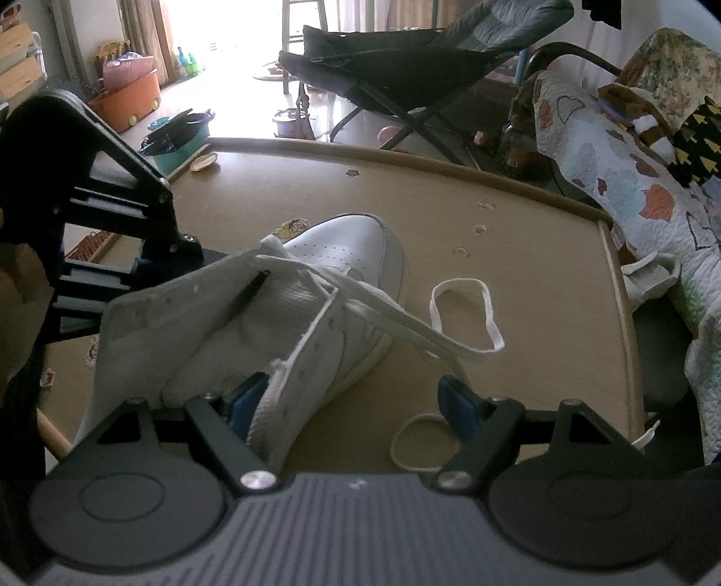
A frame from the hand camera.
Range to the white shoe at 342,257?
about 181 mm
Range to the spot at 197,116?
about 892 mm
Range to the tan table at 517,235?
about 268 mm
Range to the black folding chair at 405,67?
about 671 mm
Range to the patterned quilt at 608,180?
about 619 mm
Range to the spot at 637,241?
about 533 mm
